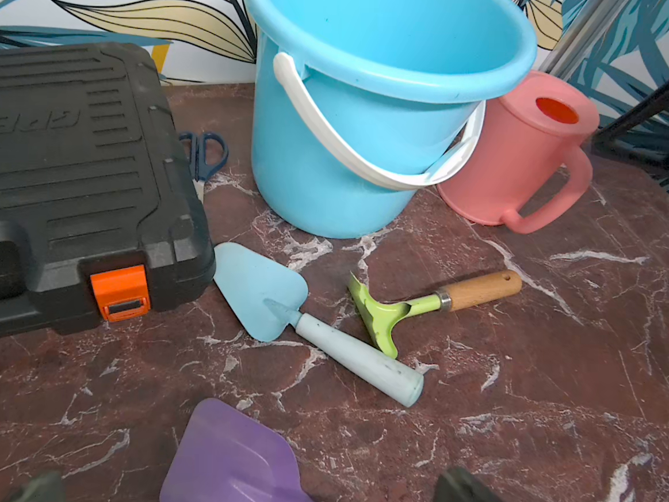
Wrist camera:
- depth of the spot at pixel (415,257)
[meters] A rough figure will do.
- 0.43 m
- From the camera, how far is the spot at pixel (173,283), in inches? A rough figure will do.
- 11 in
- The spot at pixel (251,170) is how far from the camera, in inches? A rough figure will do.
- 16 in
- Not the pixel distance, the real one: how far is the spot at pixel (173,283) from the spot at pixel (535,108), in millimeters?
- 356 mm
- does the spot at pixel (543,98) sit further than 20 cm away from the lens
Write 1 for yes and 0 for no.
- 1
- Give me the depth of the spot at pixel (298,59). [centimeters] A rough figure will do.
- 25 cm
